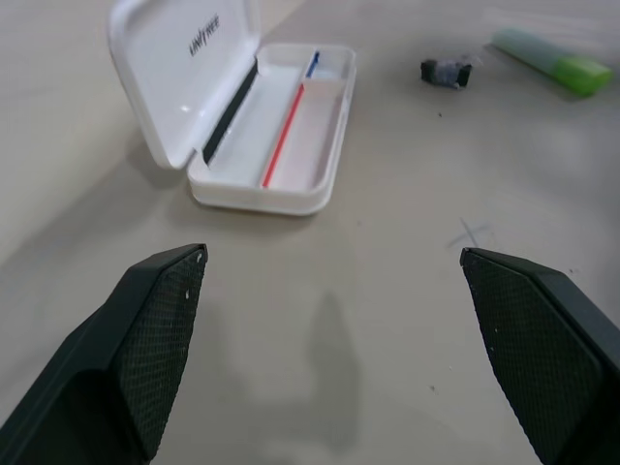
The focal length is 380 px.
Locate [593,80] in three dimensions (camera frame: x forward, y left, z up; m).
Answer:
(0.292, -0.220, 0.119)

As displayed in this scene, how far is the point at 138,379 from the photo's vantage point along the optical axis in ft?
0.208

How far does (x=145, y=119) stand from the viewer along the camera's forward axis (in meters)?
0.196

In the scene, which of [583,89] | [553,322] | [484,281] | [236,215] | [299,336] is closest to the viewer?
[553,322]

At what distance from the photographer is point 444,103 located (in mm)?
301

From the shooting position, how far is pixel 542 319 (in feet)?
0.228

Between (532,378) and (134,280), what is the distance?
7.9 centimetres

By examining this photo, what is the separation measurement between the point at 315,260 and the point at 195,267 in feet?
0.391

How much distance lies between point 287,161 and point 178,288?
19.5 cm

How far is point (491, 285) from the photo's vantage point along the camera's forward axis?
0.089 meters

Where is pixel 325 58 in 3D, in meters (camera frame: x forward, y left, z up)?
(0.351, -0.016, 0.162)

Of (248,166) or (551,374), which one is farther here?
(248,166)

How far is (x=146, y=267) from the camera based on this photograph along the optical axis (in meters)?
0.077

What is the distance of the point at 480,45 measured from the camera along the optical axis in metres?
0.363

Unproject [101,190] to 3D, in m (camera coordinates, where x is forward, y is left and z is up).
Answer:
(0.263, 0.144, 0.030)

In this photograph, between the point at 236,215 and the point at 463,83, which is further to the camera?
the point at 463,83

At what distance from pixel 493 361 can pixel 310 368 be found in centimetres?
9.9

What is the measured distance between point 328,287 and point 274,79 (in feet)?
0.723

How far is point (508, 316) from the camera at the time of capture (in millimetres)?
81

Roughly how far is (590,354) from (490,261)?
33mm

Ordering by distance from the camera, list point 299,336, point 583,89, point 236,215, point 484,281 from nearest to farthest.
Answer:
1. point 484,281
2. point 299,336
3. point 236,215
4. point 583,89

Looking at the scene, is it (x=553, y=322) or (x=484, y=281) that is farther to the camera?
(x=484, y=281)

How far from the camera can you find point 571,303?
68 mm
